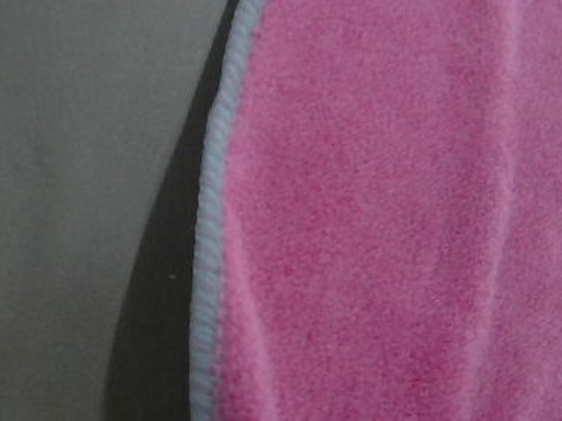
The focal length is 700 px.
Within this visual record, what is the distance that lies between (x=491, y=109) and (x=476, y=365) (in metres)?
0.082

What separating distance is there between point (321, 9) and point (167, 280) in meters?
0.093

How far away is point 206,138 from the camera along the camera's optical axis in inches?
7.32

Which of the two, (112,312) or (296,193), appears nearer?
(112,312)

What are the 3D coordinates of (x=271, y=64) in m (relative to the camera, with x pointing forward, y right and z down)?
(0.198, -0.003, -0.041)

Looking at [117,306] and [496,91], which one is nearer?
[117,306]

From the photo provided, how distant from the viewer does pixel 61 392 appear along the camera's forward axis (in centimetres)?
16.2

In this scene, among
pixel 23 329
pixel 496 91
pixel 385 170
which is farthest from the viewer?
pixel 496 91

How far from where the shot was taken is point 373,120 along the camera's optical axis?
0.213m

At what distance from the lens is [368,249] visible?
0.679 ft

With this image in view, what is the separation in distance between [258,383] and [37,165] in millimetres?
76

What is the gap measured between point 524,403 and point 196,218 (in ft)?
0.407

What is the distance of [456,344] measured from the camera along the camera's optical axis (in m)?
0.218

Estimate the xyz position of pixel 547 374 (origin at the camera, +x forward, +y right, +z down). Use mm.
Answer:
(239, 86, 53)

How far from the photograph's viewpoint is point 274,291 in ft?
0.621

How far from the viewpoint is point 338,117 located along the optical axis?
0.207 meters

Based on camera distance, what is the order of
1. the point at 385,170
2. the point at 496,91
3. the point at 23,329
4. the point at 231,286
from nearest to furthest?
the point at 23,329
the point at 231,286
the point at 385,170
the point at 496,91

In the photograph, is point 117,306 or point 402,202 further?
point 402,202

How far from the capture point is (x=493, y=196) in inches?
9.09

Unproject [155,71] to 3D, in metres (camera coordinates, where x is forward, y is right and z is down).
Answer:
(0.182, -0.033, -0.037)

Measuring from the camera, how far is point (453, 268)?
0.221 m

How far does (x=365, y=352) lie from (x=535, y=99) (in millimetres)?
113

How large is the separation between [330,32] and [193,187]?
6.5 centimetres
